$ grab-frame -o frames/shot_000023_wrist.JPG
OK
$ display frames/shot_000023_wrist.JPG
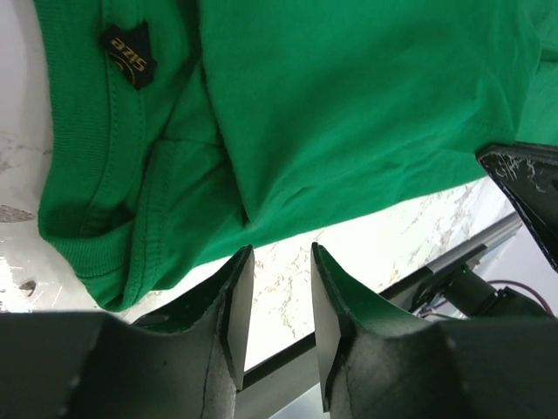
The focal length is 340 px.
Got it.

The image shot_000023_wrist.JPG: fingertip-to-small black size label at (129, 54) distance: 0.093 meters.
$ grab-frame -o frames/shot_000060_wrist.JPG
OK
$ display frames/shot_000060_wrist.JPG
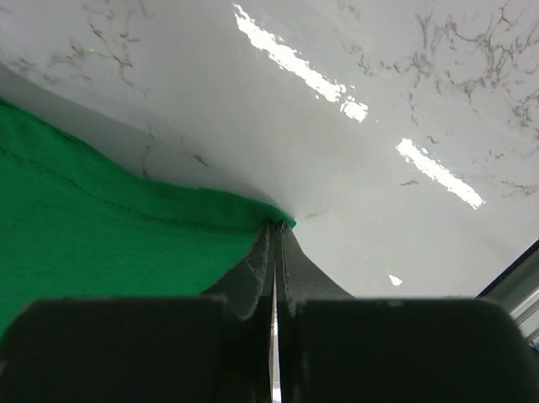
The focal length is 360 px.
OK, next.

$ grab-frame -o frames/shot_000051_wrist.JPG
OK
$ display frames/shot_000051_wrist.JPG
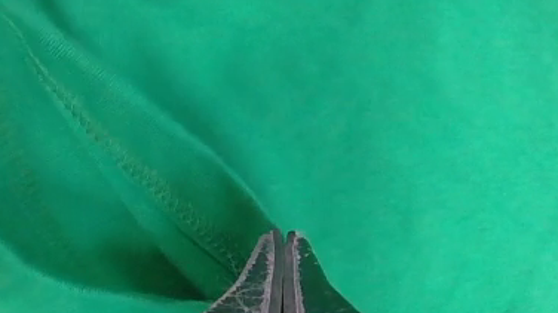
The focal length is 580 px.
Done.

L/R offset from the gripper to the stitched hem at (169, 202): 0.032 meters to the left.
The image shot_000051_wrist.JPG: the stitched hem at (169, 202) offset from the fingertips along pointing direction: 0.018 meters.
